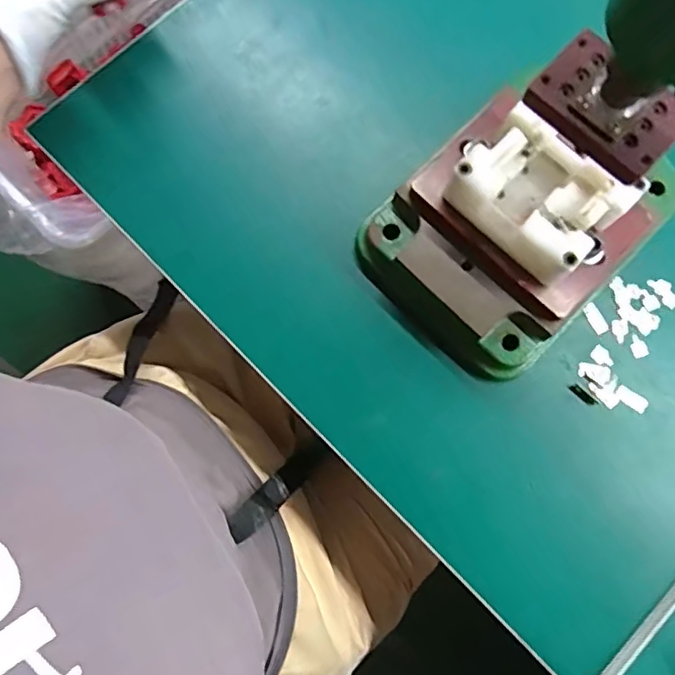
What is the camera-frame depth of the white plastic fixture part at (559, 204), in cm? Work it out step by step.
Edges: (459, 159), (597, 260)
Actual span across the line of sight ≈ 11.4 cm
Span in pixels = √((597 − 459)² + (260 − 159)²) = 171 px
Focal length ≈ 570 px
Distance from the camera = focal length × actual span ÷ span in pixels = 570 × 11.4 ÷ 171 = 38.0 cm
